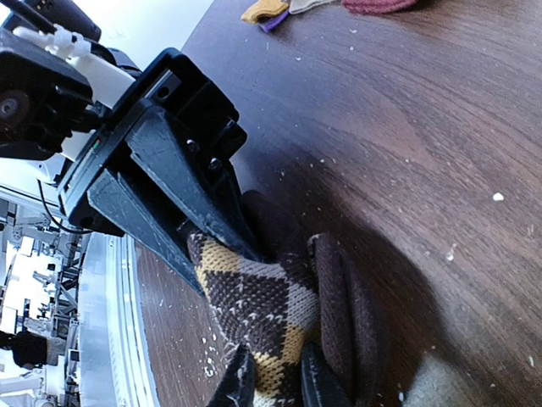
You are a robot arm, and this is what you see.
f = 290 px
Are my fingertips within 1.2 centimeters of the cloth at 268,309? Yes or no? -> No
